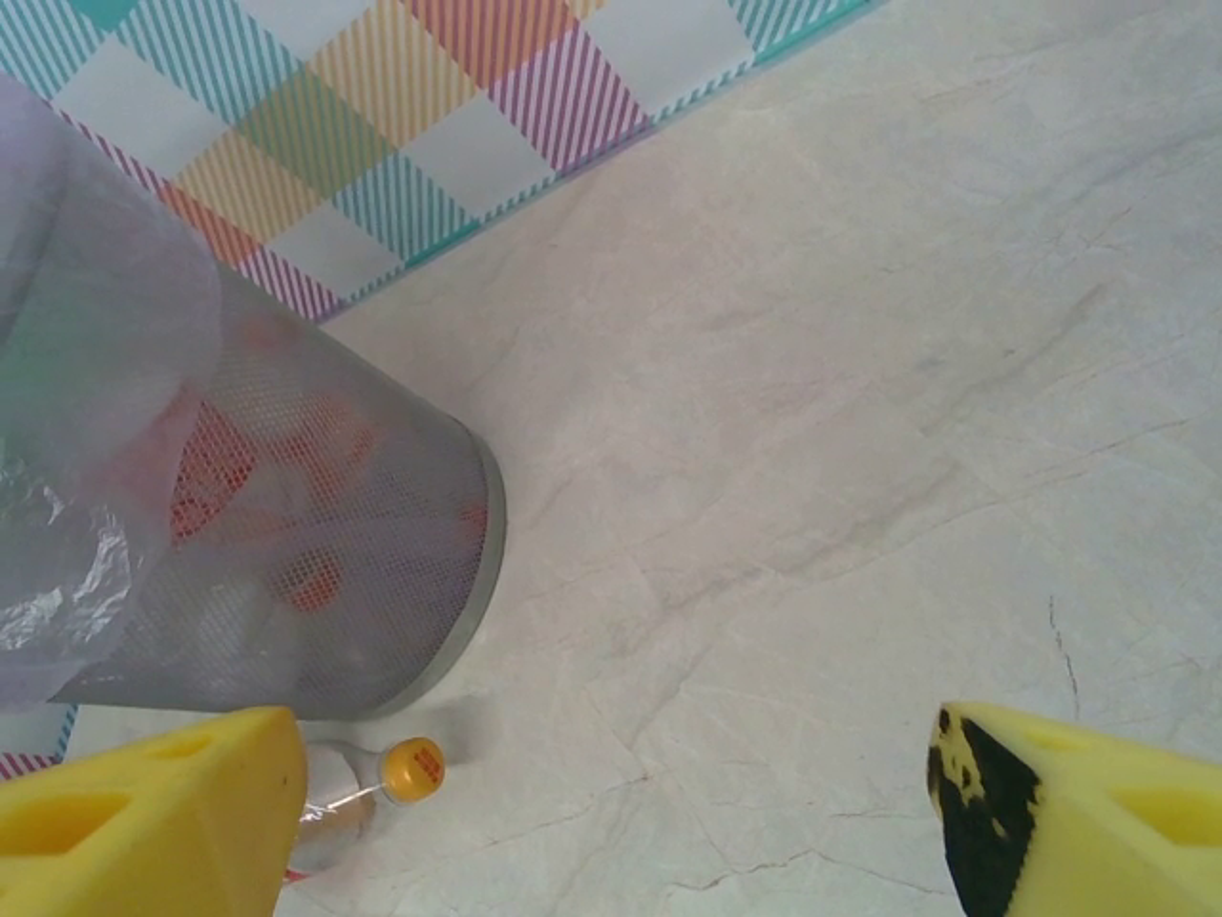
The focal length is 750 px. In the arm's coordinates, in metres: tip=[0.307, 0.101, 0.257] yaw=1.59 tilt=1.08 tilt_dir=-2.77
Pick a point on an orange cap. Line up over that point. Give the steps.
Orange cap: at (413, 765)
Spot straight below the gripper: (980, 832)
Gap right in the picture ≈ -0.251 m
Gap up in the picture ≈ 0.038 m
Picture right, in the arm's axes = (cos(yaw), sin(yaw)) = (cos(1.59), sin(1.59)) = (-0.019, 1.000)
Picture up, in the arm's axes = (-sin(yaw), cos(yaw)) = (-1.000, -0.019)
Move = gap right · picture right + gap up · picture up = -0.251 · (-0.019, 1.000) + 0.038 · (-1.000, -0.019) = (-0.033, -0.252) m
New position = tip + move = (0.307, 0.101) + (-0.033, -0.252) = (0.274, -0.151) m
Length of the move = √((-0.033)² + (-0.252)²) = 0.254 m
Lined up before the move (within 0.02 m)? 0.254 ≥ 0.02, so no
